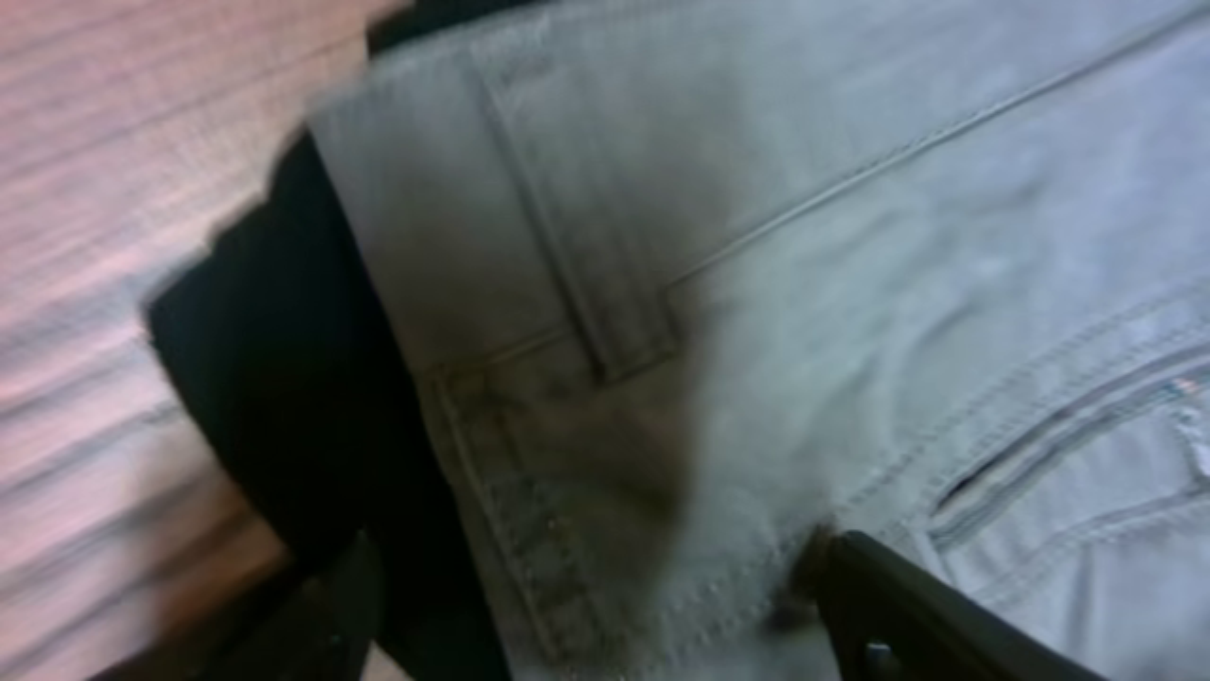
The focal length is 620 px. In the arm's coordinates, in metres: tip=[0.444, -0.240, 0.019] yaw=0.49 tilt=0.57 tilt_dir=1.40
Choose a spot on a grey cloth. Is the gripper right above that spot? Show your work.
Grey cloth: at (783, 237)
Spot straight below the gripper: (598, 563)
Gap right in the image ≈ 0.027 m
Gap up in the image ≈ 0.051 m
Image right, in the arm's axes = (cos(yaw), sin(yaw)) = (cos(0.49), sin(0.49)) = (0.882, 0.471)
Image up, in the arm's axes = (-sin(yaw), cos(yaw)) = (-0.471, 0.882)
Move = gap right × image right + gap up × image up = 0.027 × (0.882, 0.471) + 0.051 × (-0.471, 0.882) = (0.000, 0.058) m
New position = tip + move = (0.444, -0.240) + (0.000, 0.058) = (0.444, -0.182) m
Length of the move = √(0.000² + 0.058²) = 0.058 m
Lined up (within 0.02 m)? 0.058 ≥ 0.02, so no
